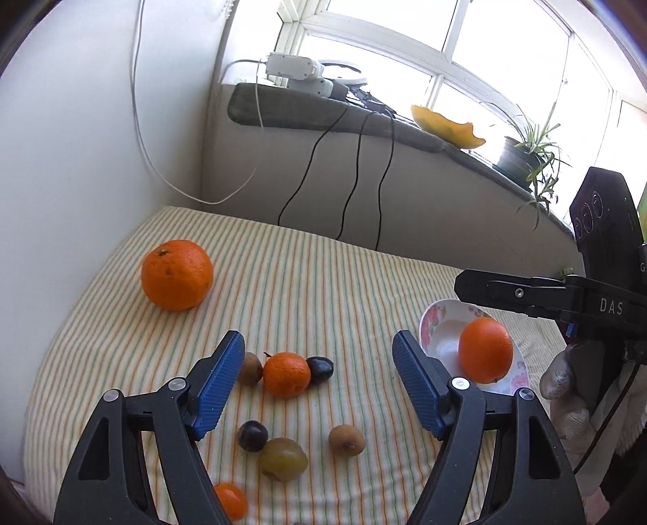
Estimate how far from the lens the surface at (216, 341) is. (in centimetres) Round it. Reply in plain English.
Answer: The surface at (216, 341) appears at a camera distance of 20 centimetres.
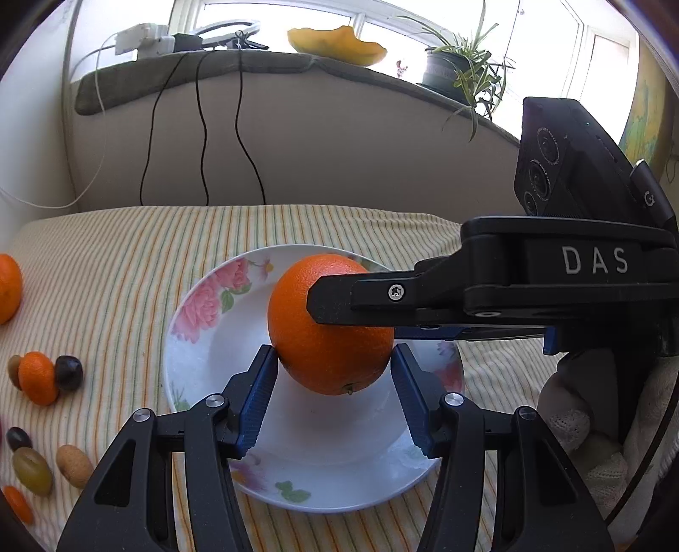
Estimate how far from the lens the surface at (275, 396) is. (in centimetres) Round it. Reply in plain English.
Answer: The surface at (275, 396) appears at a camera distance of 14 centimetres.
